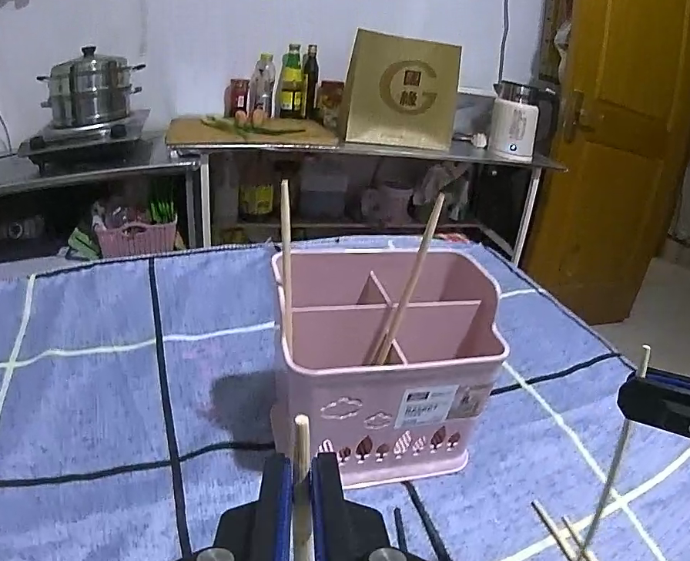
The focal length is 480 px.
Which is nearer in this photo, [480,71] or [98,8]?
[98,8]

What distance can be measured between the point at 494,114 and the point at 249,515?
1.467 metres

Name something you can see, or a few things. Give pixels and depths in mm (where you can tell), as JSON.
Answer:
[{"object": "pink basket", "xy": [391, 399], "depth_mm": 284}, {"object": "bench", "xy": [41, 445], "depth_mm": 300}, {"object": "pale chopstick", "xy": [300, 499]}]

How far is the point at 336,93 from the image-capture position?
149.8 cm

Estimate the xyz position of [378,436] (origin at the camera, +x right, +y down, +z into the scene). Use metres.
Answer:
(0.023, 0.102, 0.301)

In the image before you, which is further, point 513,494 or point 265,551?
point 513,494

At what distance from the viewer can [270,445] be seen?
1.120 ft

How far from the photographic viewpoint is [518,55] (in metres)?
1.656

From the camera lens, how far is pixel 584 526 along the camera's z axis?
0.292 m

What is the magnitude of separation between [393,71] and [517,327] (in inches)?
33.88

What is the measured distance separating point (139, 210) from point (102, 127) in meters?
0.249

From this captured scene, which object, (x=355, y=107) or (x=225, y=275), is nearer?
(x=225, y=275)

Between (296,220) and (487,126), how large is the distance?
0.733 meters

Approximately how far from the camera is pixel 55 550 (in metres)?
0.226

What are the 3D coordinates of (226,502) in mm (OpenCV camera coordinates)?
(-79, 148, 286)

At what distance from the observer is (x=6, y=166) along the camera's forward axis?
1066mm

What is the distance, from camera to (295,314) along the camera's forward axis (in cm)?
29.3

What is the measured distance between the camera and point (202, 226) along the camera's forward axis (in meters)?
1.209
